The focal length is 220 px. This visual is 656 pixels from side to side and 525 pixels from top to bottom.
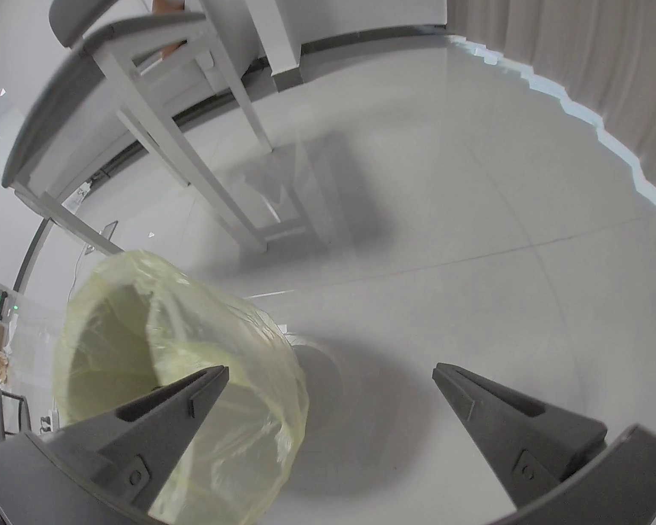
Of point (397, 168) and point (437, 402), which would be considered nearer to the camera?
point (437, 402)

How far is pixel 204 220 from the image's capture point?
560 mm

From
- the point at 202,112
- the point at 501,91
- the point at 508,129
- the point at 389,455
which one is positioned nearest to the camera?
the point at 389,455

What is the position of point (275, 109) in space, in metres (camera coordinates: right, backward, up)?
(-0.222, -0.807, 0.649)

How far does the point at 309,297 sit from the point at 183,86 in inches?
45.86

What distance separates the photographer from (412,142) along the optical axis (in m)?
0.502

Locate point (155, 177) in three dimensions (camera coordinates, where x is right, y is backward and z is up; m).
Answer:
(-0.801, -0.826, 0.391)

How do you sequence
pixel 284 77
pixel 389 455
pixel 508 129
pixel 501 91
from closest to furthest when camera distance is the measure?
1. pixel 389 455
2. pixel 508 129
3. pixel 501 91
4. pixel 284 77

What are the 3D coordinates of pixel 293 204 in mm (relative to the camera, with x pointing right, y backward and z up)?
(-79, -491, 131)

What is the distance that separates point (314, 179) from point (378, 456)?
55.0cm

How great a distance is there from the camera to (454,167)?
0.432 m

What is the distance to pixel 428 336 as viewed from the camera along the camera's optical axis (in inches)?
11.78

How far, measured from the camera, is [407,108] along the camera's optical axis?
591 mm

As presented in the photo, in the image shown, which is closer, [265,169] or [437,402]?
[437,402]

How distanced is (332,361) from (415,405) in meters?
0.136

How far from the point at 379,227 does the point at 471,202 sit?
19.7 cm

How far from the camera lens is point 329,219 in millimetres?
444

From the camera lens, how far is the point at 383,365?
0.977 feet

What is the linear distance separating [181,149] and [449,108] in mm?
736

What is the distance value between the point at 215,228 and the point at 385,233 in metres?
0.418

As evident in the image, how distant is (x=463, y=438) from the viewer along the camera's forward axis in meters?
0.222

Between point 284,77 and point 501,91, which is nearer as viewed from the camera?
point 501,91

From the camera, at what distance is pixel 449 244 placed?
355 millimetres
